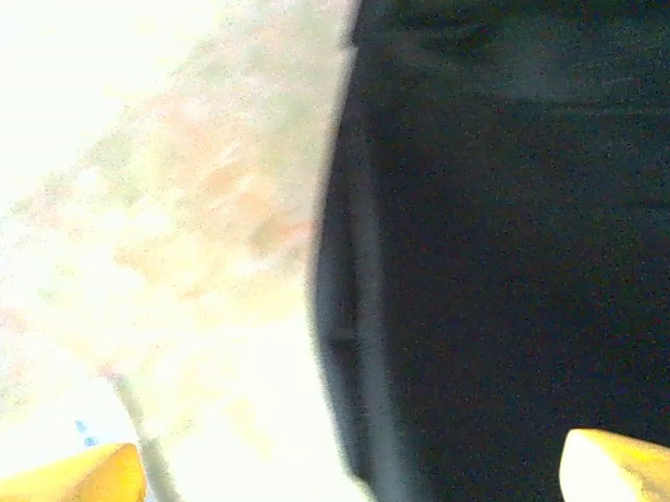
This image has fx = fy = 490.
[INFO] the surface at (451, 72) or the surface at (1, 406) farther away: the surface at (1, 406)
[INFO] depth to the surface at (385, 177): 17 cm
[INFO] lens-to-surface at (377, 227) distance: 17 cm
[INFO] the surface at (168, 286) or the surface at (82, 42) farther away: the surface at (82, 42)
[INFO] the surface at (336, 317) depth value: 19 cm
